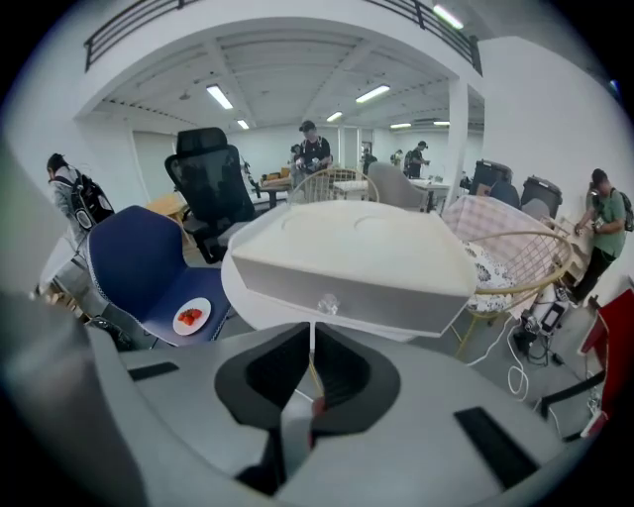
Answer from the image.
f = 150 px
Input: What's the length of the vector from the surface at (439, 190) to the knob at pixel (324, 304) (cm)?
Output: 288.1 centimeters.
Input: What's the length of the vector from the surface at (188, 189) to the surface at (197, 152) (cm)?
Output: 26.7 centimeters.
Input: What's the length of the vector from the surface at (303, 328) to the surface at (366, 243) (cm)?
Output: 9.8 centimeters.
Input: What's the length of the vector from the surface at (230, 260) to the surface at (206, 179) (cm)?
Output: 89.9 centimeters.
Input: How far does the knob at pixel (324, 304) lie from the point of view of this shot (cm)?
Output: 14.0 centimeters.
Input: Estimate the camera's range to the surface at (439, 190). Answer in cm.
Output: 194.2 centimeters.
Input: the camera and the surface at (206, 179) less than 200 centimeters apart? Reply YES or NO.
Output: YES.
